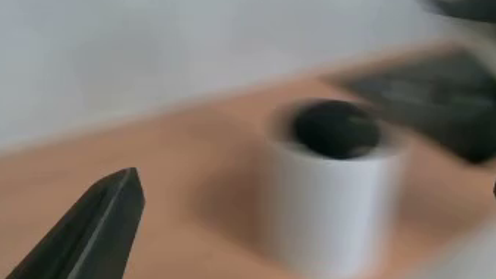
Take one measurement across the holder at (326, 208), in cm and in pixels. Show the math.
Actual span ≈ 22.5 cm
Endpoints: (308, 277), (354, 103)
Span in pixels = √((354 - 308)² + (277 - 103)²) = 180 px
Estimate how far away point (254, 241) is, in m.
0.671
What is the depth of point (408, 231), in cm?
71.8
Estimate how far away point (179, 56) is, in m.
0.940
